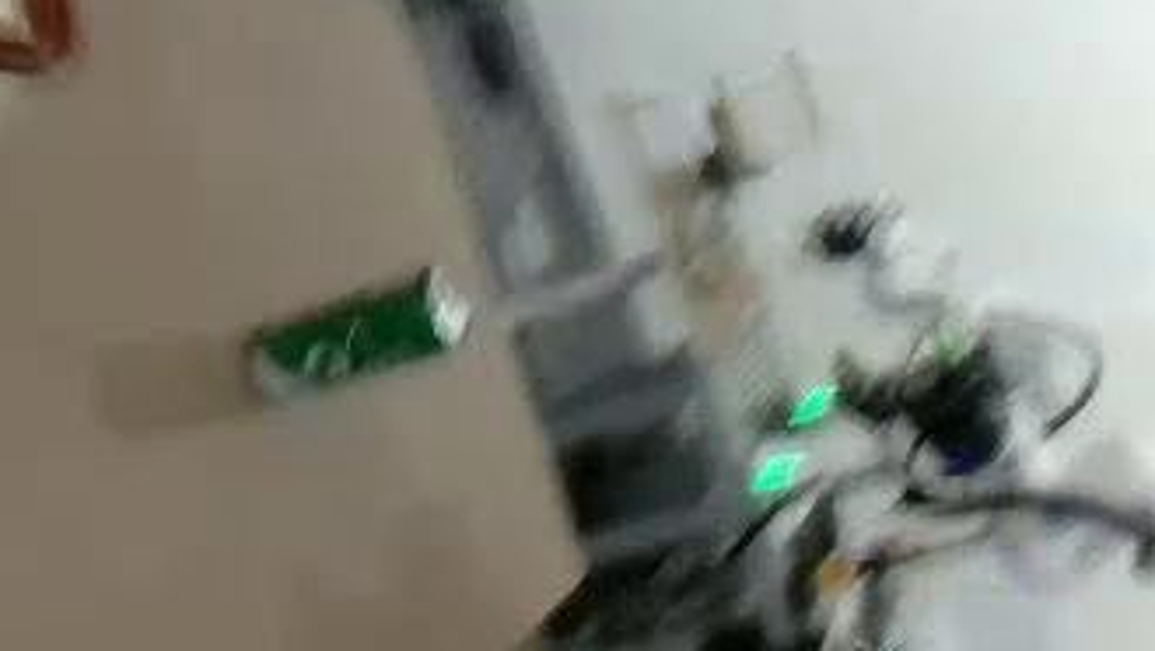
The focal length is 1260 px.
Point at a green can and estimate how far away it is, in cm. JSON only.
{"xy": [386, 327], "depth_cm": 72.7}
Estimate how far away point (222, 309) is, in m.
0.76
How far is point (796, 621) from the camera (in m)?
2.76
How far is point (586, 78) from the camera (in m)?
4.46
